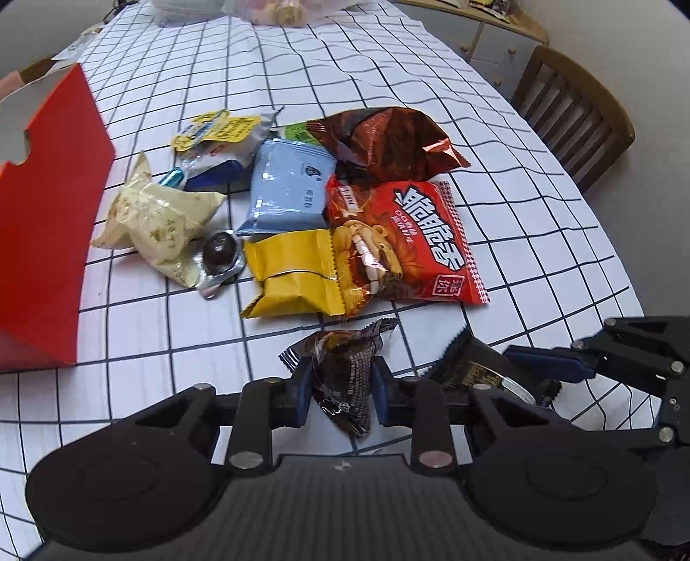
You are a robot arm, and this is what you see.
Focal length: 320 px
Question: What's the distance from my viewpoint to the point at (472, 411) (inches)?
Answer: 3.4

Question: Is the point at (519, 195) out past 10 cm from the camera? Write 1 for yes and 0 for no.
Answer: 1

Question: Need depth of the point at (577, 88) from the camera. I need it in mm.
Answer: 633

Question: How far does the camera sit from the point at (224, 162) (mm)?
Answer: 199

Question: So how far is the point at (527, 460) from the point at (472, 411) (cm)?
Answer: 3.5

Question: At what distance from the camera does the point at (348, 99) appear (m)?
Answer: 0.300

